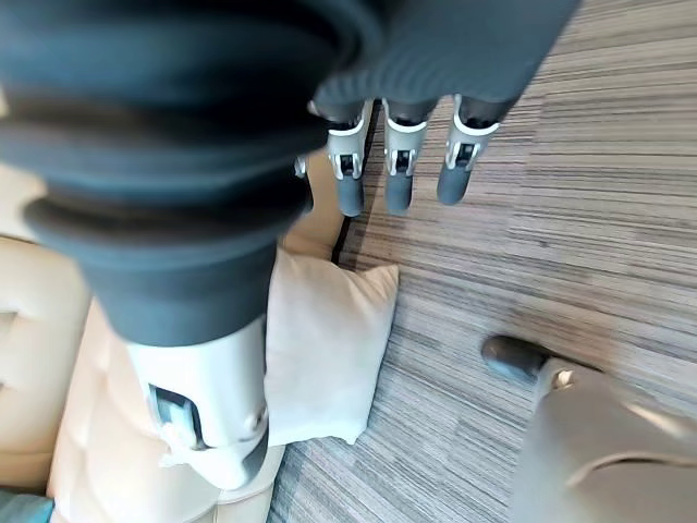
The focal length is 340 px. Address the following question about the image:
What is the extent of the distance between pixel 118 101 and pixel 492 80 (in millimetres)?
68

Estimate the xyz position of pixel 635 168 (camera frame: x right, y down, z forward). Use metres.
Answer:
(0.460, -0.166, 0.522)

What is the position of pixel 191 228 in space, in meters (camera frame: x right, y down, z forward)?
(-0.022, -0.008, 0.053)

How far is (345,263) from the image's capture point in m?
0.865

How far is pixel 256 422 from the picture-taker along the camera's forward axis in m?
0.095

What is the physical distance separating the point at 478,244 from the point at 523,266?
0.088 metres

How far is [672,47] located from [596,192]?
0.776 feet

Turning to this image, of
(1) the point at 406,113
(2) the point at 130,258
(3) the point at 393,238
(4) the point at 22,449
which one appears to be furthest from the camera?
(4) the point at 22,449

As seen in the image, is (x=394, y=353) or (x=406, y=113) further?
(x=394, y=353)

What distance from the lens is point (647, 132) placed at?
0.516 m

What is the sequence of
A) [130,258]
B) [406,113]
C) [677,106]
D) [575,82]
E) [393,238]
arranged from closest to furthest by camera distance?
1. [130,258]
2. [406,113]
3. [677,106]
4. [575,82]
5. [393,238]

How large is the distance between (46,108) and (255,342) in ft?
0.191

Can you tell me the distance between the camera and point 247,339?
0.082m

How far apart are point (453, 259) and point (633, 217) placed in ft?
0.902

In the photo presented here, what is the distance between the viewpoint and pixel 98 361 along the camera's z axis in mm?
819

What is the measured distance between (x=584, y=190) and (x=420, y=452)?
21.89 inches

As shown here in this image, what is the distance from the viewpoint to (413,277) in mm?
738

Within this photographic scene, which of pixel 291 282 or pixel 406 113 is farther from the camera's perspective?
pixel 291 282

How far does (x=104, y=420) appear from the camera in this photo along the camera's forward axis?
2.436ft

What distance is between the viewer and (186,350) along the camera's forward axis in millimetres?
70

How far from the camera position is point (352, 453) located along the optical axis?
788mm

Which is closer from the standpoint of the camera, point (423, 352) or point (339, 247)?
point (423, 352)

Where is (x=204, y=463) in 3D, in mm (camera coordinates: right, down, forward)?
(-37, 53, 99)
